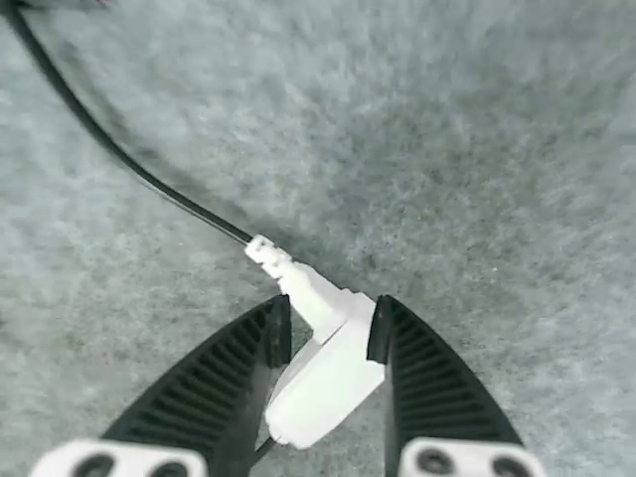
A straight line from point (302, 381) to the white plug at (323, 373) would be 0.8cm long.
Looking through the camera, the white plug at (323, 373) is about 13.9cm away.
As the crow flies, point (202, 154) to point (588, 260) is 13.8cm.
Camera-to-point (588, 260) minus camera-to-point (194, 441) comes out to 8.0cm.
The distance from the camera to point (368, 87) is 13.8cm.
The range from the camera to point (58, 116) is 13.8cm.
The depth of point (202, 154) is 14.4cm.
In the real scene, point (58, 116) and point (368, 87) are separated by 9.5cm, point to point.
